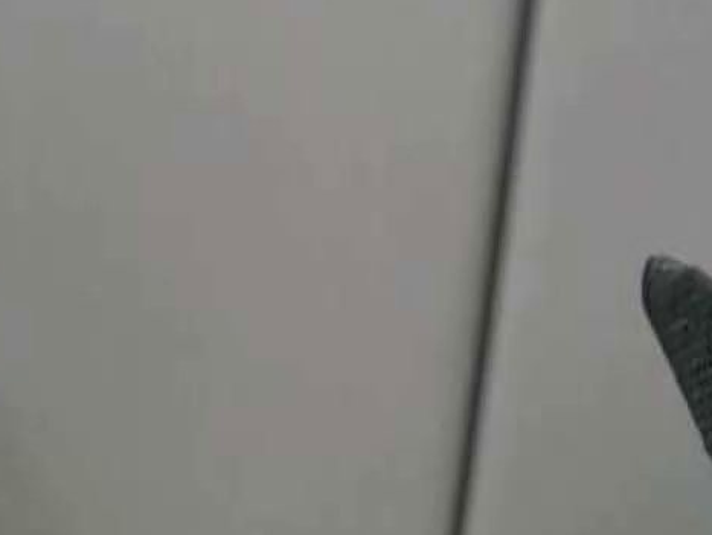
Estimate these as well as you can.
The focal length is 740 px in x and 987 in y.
Prompt: Distance of pixel <250, 317> from the lens?
Response: Looks like 46.7 cm.

Prompt: From where this photo was taken, how far away is pixel <333, 156>?
Response: It's roughly 42.4 cm from the lens.

Prompt: How far is pixel <622, 369> away from pixel <482, 200>?
Response: About 9.9 cm apart.

Prompt: Is pixel <365, 157> less than 18 cm from the camera? Answer yes or no.
Response: No.

Prompt: I need to know if pixel <482, 200> is closer than 26 cm to the camera. Answer yes or no.
Response: No.

Prompt: What's the straight distance from pixel <214, 44> over to pixel <250, 317>?
Response: The distance is about 12.9 cm.

Prompt: How far does pixel <337, 157> sit from pixel <333, 156>?
Response: Best guess: 0.3 cm.

